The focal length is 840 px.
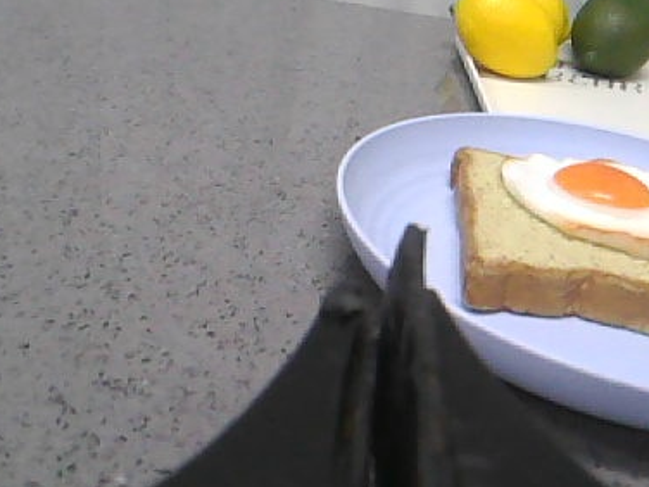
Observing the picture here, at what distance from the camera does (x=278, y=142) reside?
436 millimetres

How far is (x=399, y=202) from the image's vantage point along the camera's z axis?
36.7 cm

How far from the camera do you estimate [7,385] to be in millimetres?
250

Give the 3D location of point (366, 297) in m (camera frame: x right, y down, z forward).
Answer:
(0.016, 0.020, 0.312)

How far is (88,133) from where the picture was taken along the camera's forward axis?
1.360 feet

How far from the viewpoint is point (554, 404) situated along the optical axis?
266mm

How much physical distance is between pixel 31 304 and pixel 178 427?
0.249 ft

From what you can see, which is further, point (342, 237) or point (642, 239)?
point (342, 237)

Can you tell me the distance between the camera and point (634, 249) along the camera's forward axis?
12.21 inches

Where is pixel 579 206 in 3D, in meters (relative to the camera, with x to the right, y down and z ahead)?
(0.100, -0.014, 0.326)

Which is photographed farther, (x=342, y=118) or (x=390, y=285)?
(x=342, y=118)

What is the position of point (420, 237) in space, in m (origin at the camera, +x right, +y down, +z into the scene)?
(0.015, -0.001, 0.131)

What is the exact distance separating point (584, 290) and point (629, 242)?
1.10 inches

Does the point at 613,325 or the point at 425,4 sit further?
the point at 425,4

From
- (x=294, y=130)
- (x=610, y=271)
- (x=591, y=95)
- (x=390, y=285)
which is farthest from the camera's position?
(x=591, y=95)

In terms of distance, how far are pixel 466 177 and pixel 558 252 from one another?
67 millimetres

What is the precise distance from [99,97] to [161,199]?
127 millimetres

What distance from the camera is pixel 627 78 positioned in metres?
0.633

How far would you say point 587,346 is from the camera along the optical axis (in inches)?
11.69

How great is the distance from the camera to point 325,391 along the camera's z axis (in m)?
0.091

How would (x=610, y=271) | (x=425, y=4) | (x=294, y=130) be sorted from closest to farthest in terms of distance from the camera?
(x=610, y=271) < (x=294, y=130) < (x=425, y=4)

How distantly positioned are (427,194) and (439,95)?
182 mm

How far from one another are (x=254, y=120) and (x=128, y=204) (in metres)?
0.123
